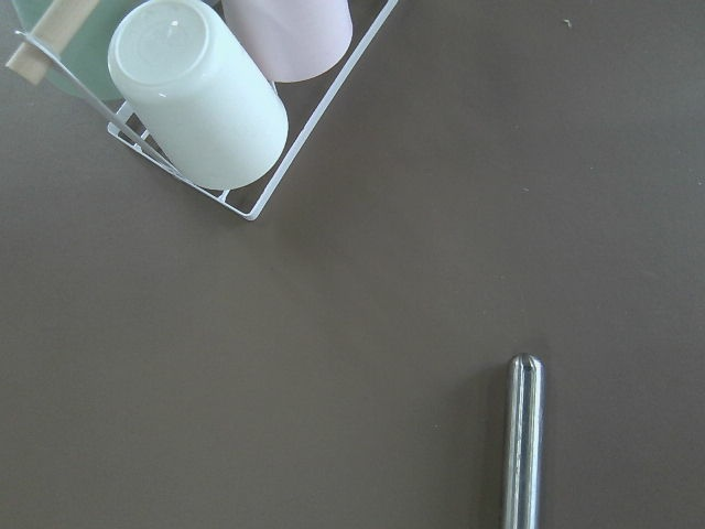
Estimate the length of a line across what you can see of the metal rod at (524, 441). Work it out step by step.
Actual size ~ 2.2 cm
Edges: (506, 441), (541, 442)
Size in the image = sqrt((541 - 506)**2 + (442 - 441)**2) = 35 px
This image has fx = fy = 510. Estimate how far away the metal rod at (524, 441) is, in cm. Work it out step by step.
Distance = focal length * actual size / size in the image = 510 * 2.2 / 35 = 32.1 cm
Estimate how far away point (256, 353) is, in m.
0.37
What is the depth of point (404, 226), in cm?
37.7
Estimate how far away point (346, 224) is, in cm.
37.9
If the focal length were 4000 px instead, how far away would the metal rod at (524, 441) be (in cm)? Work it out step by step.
Distance = focal length * actual size / size in the image = 4000 * 2.2 / 35 = 251.4 cm
